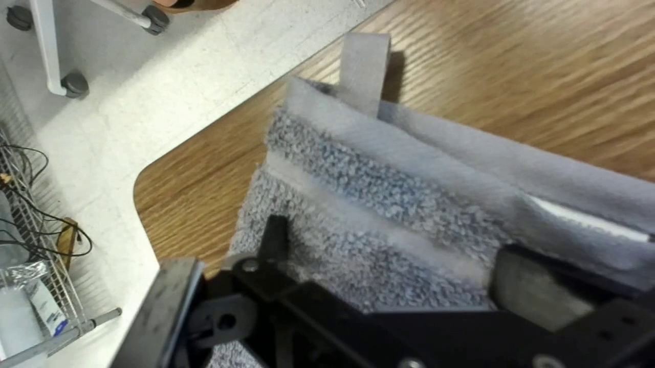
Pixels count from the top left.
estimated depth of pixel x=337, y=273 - 14.9 cm
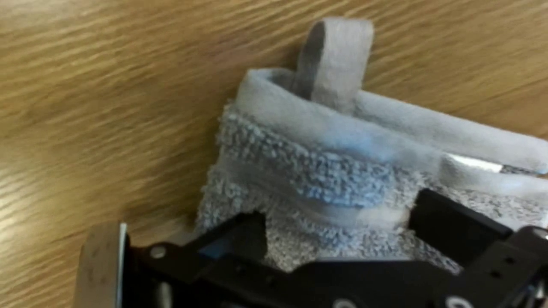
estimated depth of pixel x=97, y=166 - 11.9 cm
